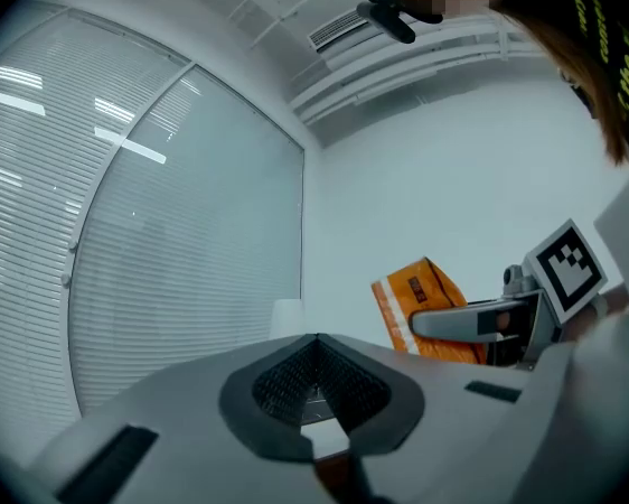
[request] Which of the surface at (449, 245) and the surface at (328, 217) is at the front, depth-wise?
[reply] the surface at (449, 245)
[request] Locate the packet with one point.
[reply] (419, 296)
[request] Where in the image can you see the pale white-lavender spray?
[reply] not in this picture
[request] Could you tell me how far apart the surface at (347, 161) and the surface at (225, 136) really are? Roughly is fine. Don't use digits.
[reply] one hundred twelve centimetres
